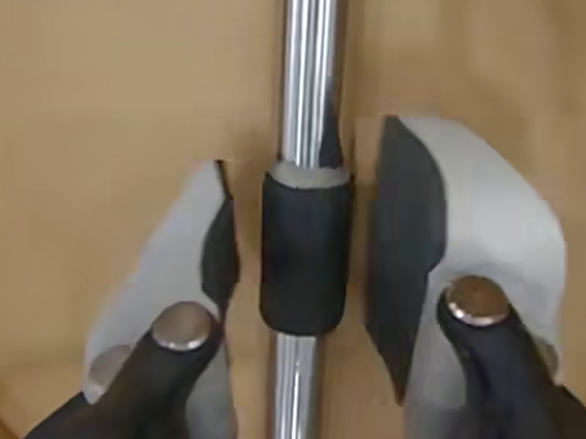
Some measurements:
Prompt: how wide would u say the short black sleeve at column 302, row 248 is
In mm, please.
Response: 18mm

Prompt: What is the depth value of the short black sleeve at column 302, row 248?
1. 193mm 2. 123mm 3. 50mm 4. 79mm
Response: 2. 123mm

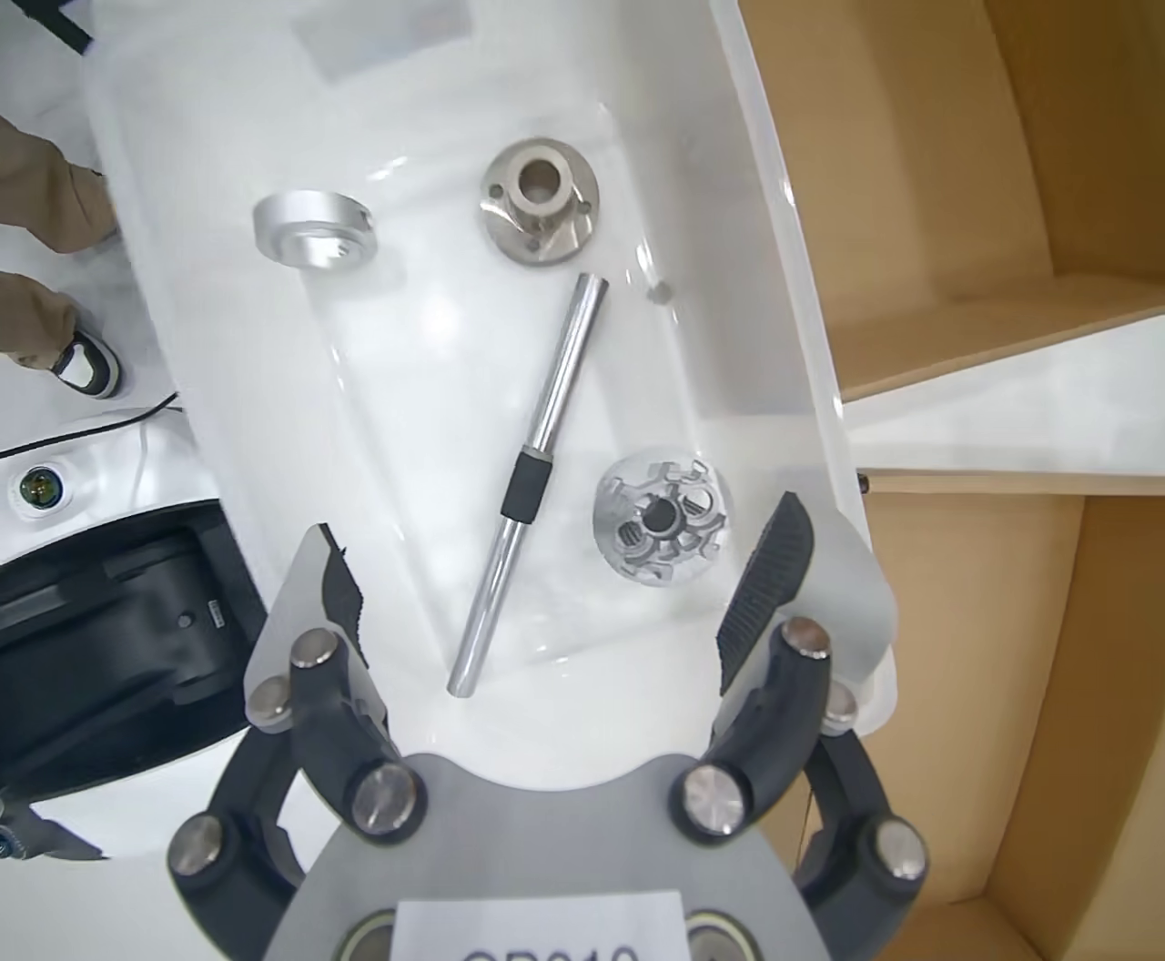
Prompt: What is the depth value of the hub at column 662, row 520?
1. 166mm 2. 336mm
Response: 1. 166mm

